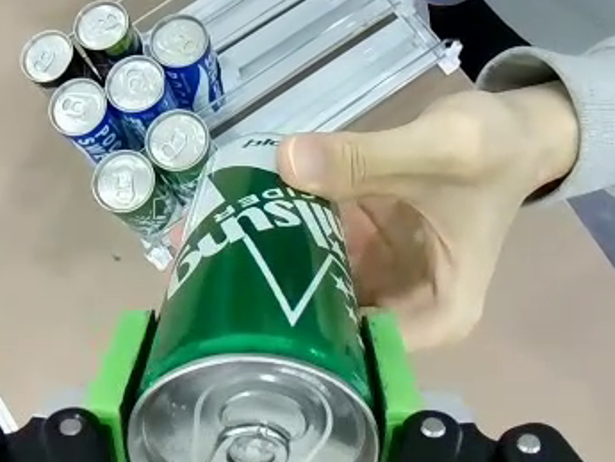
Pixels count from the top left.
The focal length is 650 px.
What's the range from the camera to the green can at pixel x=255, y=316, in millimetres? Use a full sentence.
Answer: By my estimate, the green can at pixel x=255, y=316 is 116mm from the camera.
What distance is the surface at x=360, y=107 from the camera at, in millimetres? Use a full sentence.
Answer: The surface at x=360, y=107 appears at a camera distance of 648mm.
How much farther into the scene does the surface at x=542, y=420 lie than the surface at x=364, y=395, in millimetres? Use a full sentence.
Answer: In this image, the surface at x=542, y=420 is behind the surface at x=364, y=395 by roughly 491mm.
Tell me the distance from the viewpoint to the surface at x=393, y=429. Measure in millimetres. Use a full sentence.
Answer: The depth of the surface at x=393, y=429 is 113mm.
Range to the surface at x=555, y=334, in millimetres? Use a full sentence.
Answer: The surface at x=555, y=334 lies at roughly 618mm from the camera.
